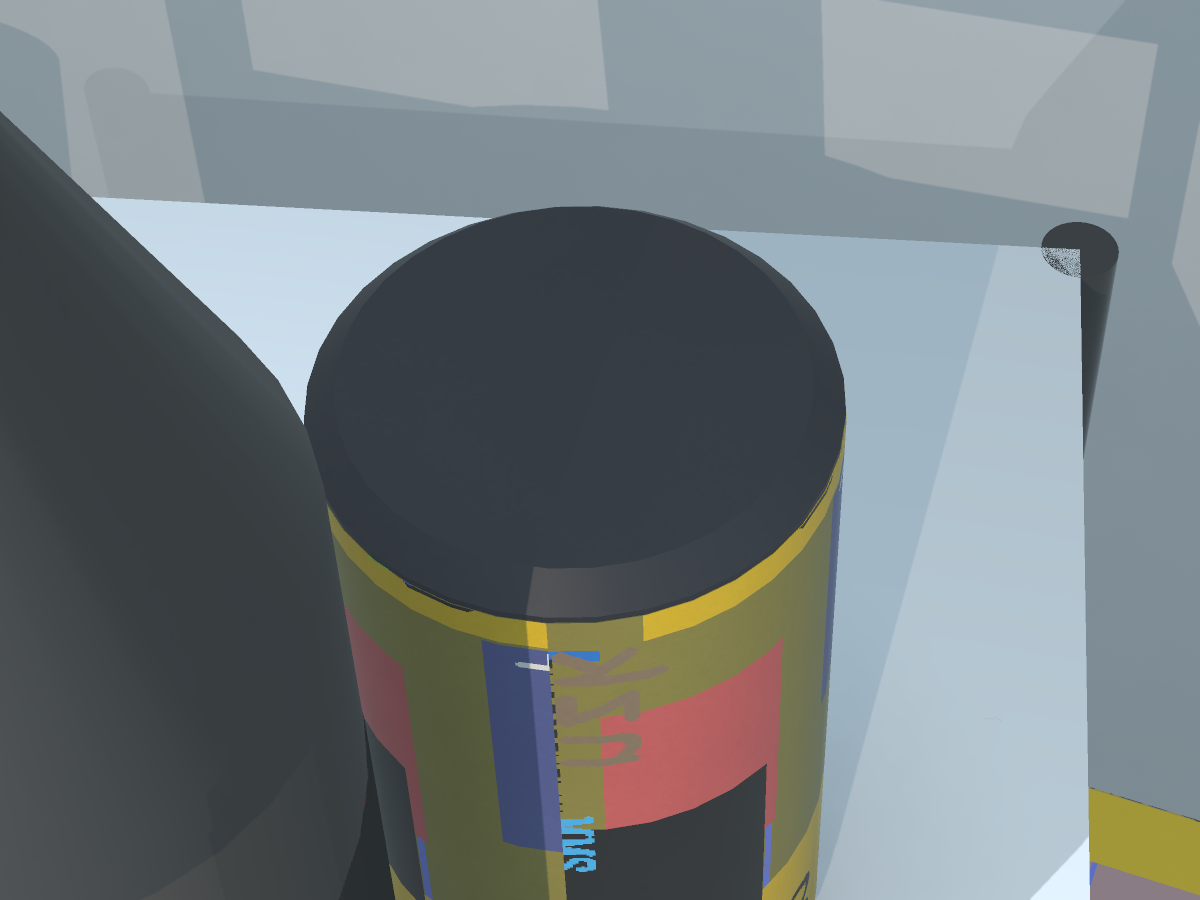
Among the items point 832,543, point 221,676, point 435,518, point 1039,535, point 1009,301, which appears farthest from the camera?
point 1009,301

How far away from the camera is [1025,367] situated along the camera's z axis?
0.486 metres

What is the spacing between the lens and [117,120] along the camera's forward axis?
1.124m

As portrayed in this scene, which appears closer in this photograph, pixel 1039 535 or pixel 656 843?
pixel 656 843

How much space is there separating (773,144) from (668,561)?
69.4 centimetres

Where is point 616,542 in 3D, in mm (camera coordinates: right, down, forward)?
(2, 11, 309)

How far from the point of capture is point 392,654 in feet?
1.079

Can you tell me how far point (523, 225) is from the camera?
342 mm

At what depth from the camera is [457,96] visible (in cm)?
103.4

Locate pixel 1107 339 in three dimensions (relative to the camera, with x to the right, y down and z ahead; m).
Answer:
(0.188, -0.041, 0.999)

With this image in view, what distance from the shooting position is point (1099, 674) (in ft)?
3.779

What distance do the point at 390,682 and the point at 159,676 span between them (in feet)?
0.417

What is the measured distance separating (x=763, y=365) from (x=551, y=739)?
52 millimetres

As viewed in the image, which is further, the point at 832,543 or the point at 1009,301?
the point at 1009,301

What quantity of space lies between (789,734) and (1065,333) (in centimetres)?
16.4

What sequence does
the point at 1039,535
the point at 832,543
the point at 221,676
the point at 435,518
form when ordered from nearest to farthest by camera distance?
the point at 221,676 < the point at 435,518 < the point at 832,543 < the point at 1039,535

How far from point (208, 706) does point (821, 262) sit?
0.305 m

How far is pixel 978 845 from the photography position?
1.389ft

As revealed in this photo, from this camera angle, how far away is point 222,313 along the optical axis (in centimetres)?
50.0

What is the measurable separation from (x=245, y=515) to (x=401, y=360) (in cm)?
11.2

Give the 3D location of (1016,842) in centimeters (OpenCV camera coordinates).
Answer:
(6.5, 6.2, 42.3)

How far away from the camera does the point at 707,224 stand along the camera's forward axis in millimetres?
1035

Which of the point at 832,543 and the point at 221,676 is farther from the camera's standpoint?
the point at 832,543
